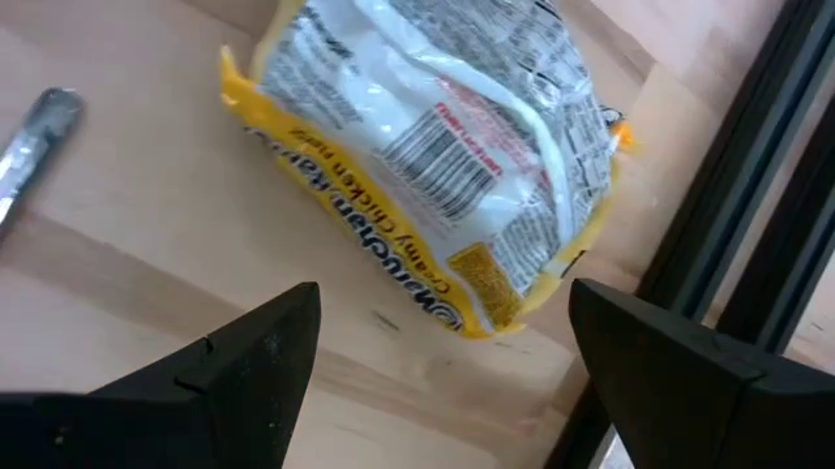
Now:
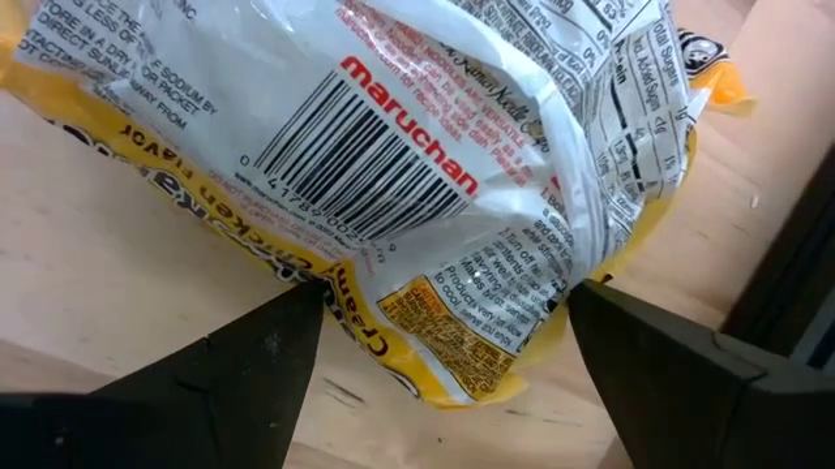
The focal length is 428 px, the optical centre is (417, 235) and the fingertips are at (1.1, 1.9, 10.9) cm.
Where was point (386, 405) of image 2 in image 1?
[415, 334]
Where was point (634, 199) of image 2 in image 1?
[586, 201]
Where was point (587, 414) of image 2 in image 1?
[549, 348]
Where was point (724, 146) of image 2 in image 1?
[634, 166]
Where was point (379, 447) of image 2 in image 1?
[407, 366]
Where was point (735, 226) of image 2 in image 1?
[643, 217]
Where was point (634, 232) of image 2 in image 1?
[590, 222]
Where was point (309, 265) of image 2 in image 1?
[393, 227]
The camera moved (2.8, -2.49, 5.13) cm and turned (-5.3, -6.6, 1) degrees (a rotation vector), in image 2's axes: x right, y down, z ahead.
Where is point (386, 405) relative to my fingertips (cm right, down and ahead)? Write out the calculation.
In image 1: (415, 334)
Lens distortion: small
Corrected for the turn = (415, 334) rotated by (5.3, 6.6, -1) degrees = (466, 293)
Shift in y = 293 - 405 = -112 px
Pixels from centre = 293 - 235 = 58 px
Depth = (focal length · move down - pixels from centre · move ahead) / shift = (428 · (-2.49) - 58 · 5.13) / (-112) = (-1065.72 - 297.54) / (-112) = -1363.26 / (-112) = 12.2 cm
Right of the camera = (x - centre x) · depth / focal length = (386 - 417) · 12.2 / 428 = -0.9 cm
Down from the camera = (y - centre y) · depth / focal length = (405 - 235) · 12.2 / 428 = 4.8 cm
From the fingertips = (right, down, depth) - fingertips = (-0.9, 4.8, 12.2) - (1.1, 1.9, 10.9) = (-2.0, 2.9, 1.3) cm
Would the fingertips close on that exact spot? no
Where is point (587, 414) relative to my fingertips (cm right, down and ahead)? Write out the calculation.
In image 1: (549, 348)
Lens distortion: small
Corrected for the turn = (549, 348) rotated by (5.3, 6.6, -1) degrees = (604, 308)
Shift in y = 308 - 414 = -106 px
Pixels from centre = 308 - 235 = 73 px
Depth = (focal length · move down - pixels from centre · move ahead) / shift = (428 · (-2.49) - 73 · 5.13) / (-106) = (-1065.72 - 374.49) / (-106) = -1440.21 / (-106) = 13.6 cm
Right of the camera = (x - centre x) · depth / focal length = (587 - 417) · 13.6 / 428 = 5.4 cm
Down from the camera = (y - centre y) · depth / focal length = (414 - 235) · 13.6 / 428 = 5.7 cm
From the fingertips = (right, down, depth) - fingertips = (5.4, 5.7, 13.6) - (1.1, 1.9, 10.9) = (4.3, 3.8, 2.7) cm
Would the fingertips close on that exact spot? no
